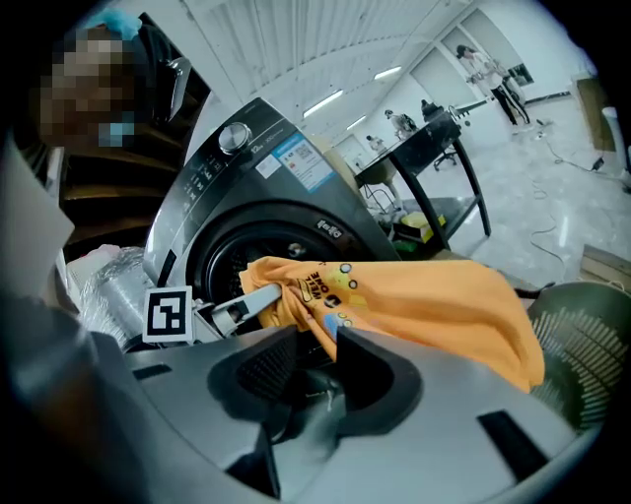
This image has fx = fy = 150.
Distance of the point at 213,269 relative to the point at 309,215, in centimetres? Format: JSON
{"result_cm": 25.4}
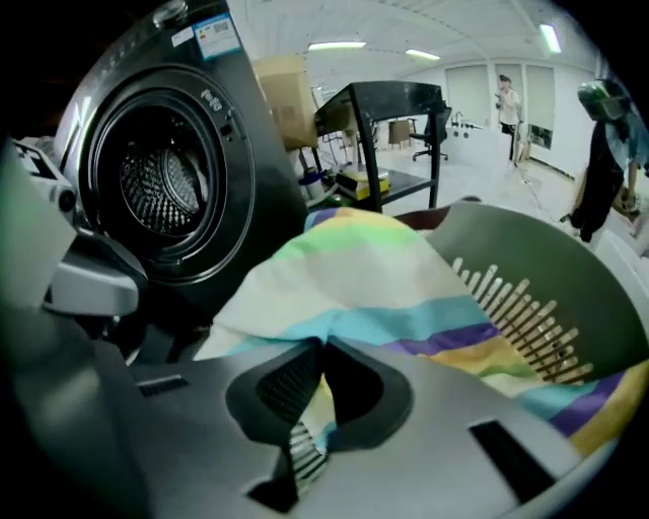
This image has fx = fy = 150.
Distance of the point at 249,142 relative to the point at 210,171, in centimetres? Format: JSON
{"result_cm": 9.7}
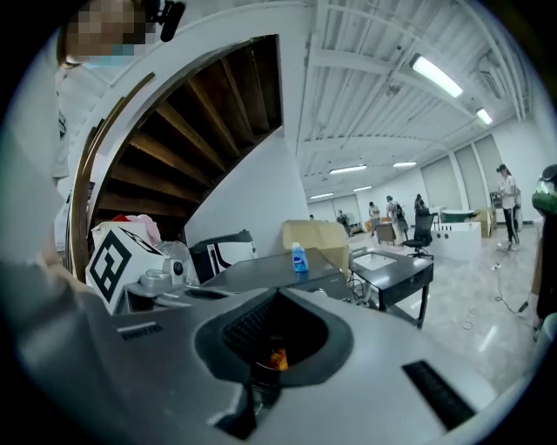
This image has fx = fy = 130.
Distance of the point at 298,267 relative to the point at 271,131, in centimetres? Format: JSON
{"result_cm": 181.6}
